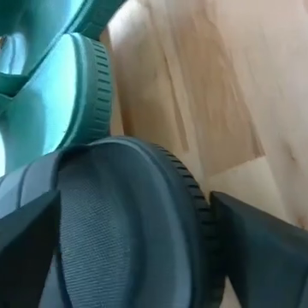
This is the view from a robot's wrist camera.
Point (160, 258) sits 10.3 centimetres from the camera.
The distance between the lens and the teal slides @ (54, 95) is 17.1 centimetres.
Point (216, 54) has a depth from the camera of 19.1 centimetres.
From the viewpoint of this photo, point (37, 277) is 7.7 centimetres away.
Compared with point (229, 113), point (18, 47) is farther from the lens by 6.5 centimetres.
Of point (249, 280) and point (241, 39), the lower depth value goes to point (249, 280).
